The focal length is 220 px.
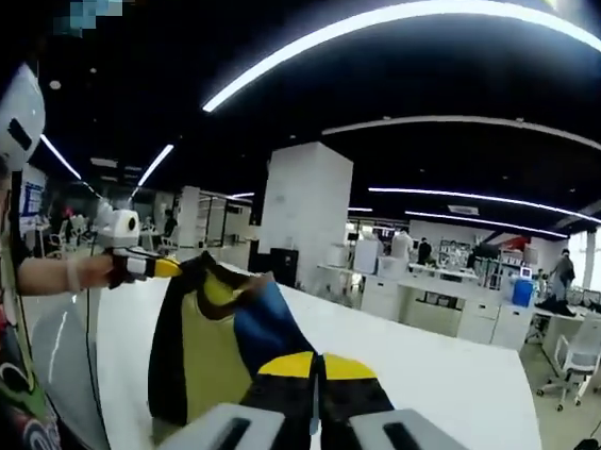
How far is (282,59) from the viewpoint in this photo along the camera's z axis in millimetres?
1559

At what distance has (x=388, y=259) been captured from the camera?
7.477 feet

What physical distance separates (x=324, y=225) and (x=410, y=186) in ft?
8.36

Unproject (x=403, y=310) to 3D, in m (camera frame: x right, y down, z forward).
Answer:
(1.269, 1.032, 2.408)

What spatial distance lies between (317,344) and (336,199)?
2.87 metres

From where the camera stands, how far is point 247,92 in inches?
94.90

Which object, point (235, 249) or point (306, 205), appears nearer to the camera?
point (306, 205)

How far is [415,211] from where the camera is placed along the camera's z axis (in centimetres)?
552.7

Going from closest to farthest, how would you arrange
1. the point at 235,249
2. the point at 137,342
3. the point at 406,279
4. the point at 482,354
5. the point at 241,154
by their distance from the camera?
the point at 137,342
the point at 482,354
the point at 406,279
the point at 241,154
the point at 235,249

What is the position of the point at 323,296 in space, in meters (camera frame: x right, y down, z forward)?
(0.325, 0.997, 3.016)

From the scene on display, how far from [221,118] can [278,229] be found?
194.3 cm

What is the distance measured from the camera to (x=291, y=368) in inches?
3.25

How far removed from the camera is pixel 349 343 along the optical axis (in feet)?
2.37

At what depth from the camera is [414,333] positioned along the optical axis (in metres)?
0.82

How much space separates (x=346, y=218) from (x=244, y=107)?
2.33m

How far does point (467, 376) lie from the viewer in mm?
437

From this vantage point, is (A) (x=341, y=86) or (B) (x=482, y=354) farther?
(A) (x=341, y=86)
